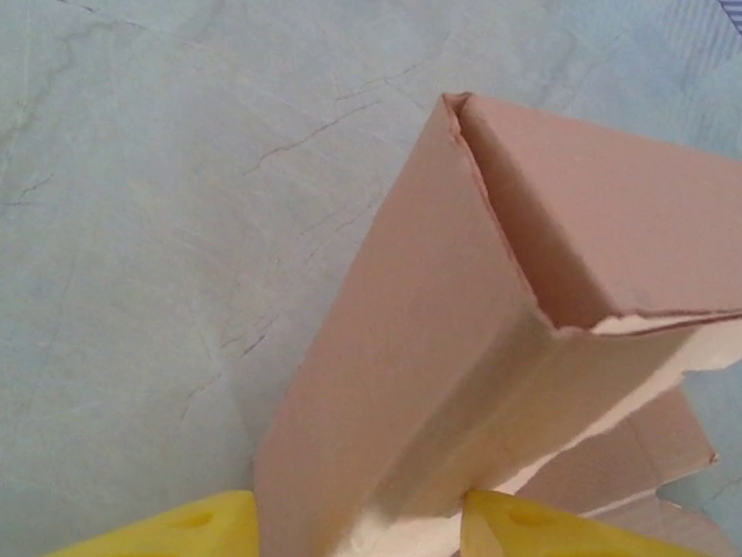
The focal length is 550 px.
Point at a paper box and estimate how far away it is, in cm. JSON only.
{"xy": [550, 264], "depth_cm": 6.1}
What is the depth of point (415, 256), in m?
0.08
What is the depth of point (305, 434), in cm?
10.9
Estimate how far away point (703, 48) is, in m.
0.44
